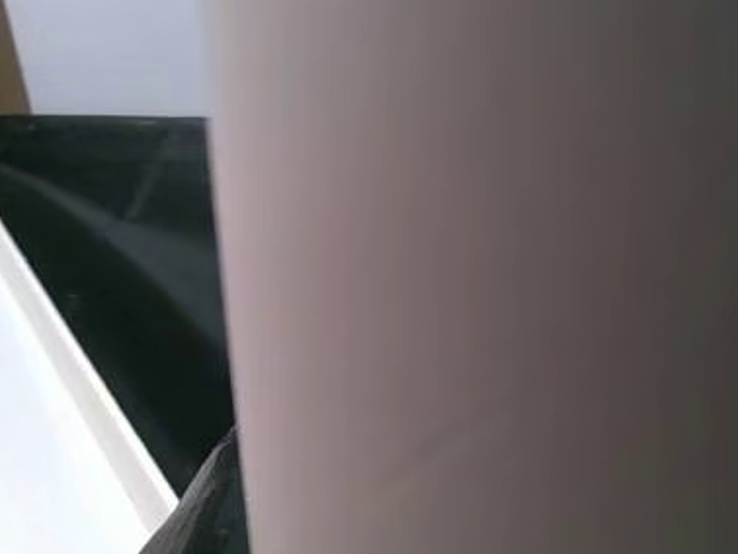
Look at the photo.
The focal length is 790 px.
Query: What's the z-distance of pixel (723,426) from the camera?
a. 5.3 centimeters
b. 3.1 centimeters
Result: a.
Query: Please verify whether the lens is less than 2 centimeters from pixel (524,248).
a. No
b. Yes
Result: a.
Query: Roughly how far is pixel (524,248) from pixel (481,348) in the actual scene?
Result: 0.8 centimeters
